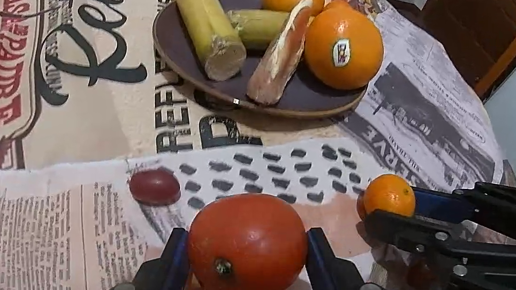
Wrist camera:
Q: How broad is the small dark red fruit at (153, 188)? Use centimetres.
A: Approx. 2.0 centimetres
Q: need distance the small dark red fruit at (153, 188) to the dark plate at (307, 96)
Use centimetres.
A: Approx. 13.5 centimetres
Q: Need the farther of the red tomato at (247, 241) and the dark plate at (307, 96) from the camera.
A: The dark plate
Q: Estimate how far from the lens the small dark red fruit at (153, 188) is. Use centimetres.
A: Approx. 15.1 centimetres
